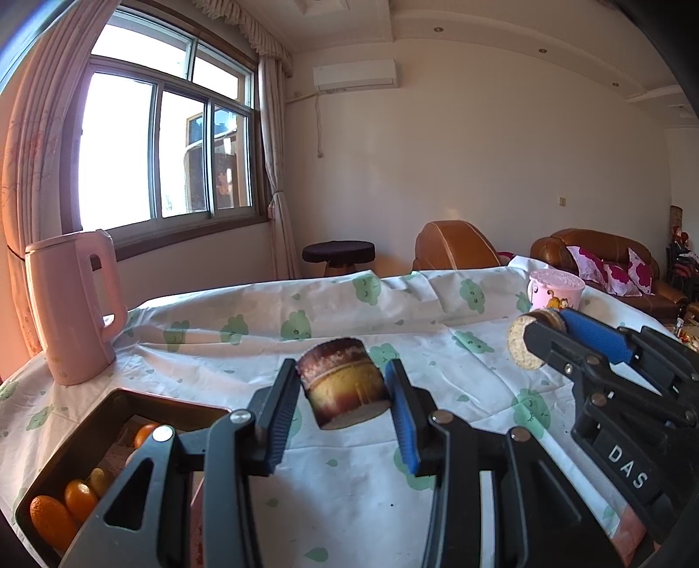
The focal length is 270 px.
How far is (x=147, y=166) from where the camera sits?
3.410 feet

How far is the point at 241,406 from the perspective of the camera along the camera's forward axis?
241 mm

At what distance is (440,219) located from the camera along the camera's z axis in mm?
2283

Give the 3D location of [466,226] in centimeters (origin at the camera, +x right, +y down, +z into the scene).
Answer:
(71.6, -41.9, 137.1)

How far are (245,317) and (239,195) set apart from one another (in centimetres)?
198.9

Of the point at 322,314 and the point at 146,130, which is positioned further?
the point at 146,130

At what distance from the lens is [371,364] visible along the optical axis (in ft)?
0.34

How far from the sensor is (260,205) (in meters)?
2.16

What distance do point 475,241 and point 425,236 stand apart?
0.51 m

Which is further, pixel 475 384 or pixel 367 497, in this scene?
pixel 475 384

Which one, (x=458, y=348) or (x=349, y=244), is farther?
(x=349, y=244)

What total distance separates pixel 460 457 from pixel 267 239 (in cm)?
236.2

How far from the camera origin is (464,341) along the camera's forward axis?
332mm

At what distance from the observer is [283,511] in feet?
0.44

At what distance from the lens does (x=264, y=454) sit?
66 millimetres

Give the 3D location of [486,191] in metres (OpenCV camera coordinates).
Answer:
(1.353, -1.007, 2.089)

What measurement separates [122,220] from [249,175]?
1.28 m
